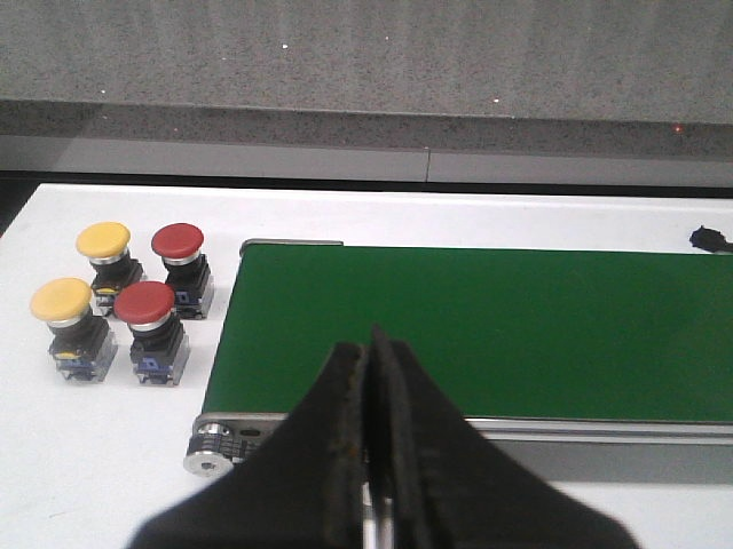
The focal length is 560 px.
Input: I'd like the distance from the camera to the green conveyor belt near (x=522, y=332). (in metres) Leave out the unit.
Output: 0.377
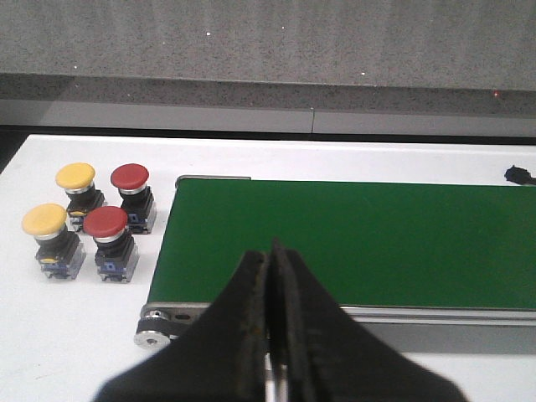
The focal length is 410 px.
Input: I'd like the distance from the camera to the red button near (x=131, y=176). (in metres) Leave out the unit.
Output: 0.431
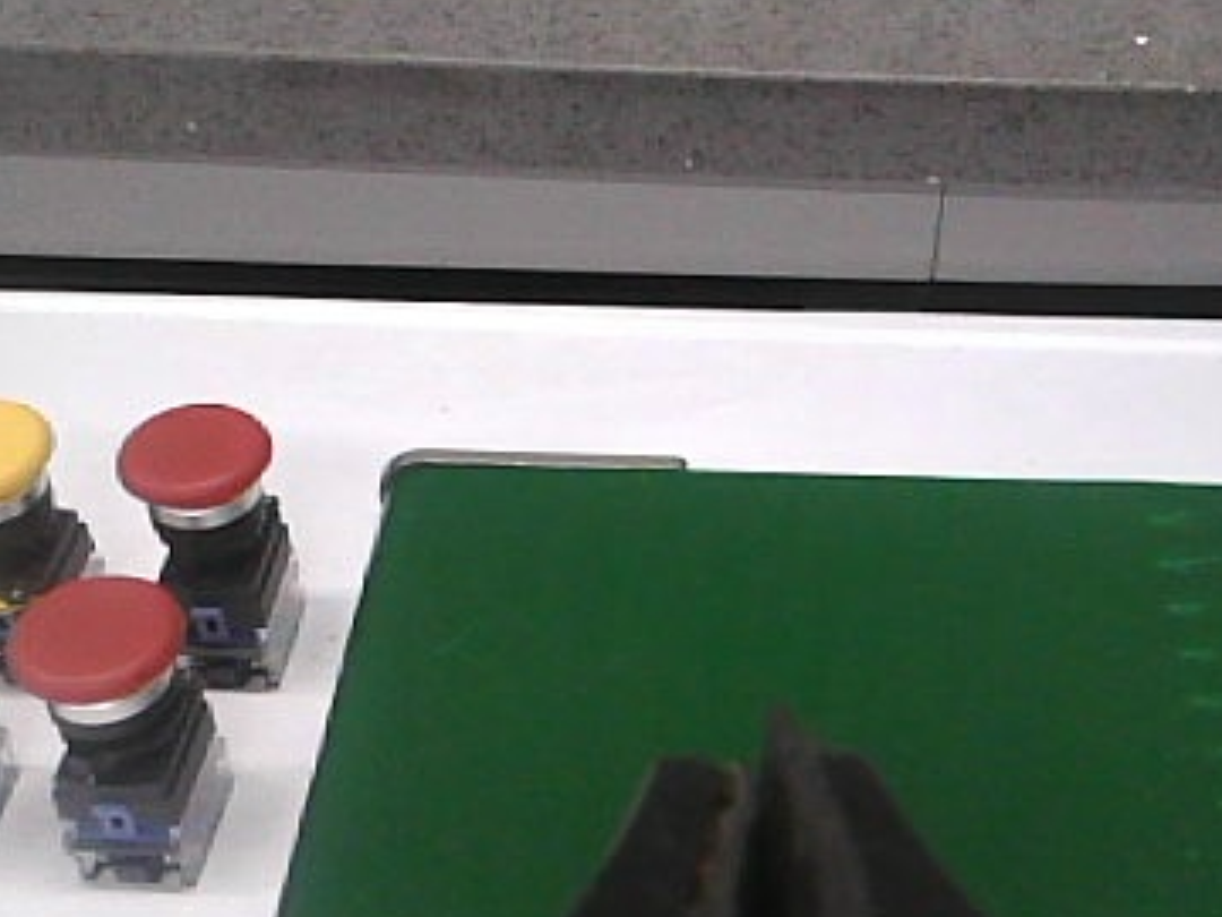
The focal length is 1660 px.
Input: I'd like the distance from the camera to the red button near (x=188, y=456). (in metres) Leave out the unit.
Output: 0.432
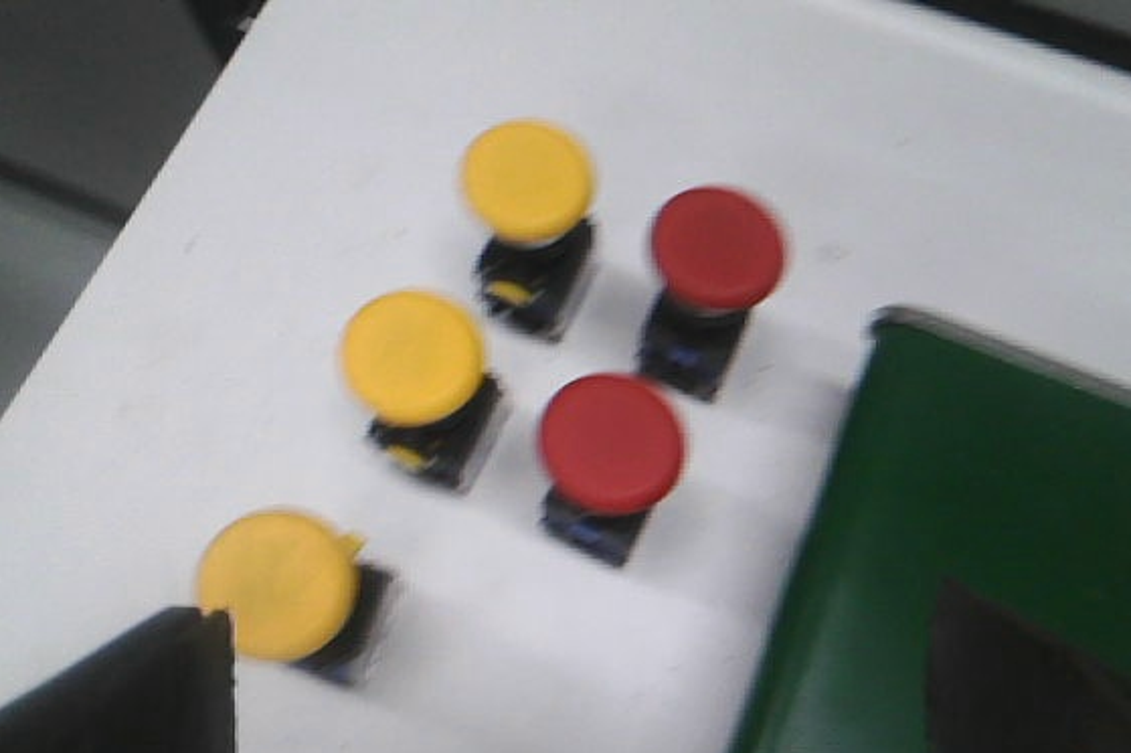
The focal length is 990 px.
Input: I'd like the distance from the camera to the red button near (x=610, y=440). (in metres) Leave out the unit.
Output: 0.248
